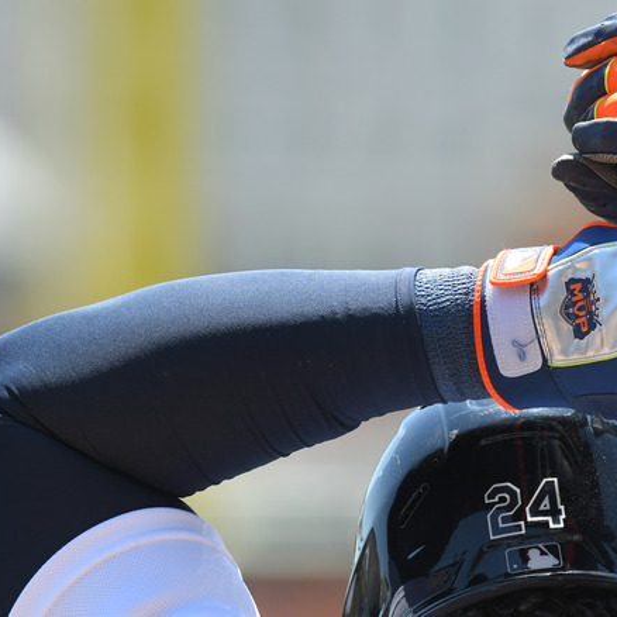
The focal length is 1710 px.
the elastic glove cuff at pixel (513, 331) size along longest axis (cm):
8
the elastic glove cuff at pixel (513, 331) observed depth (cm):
88
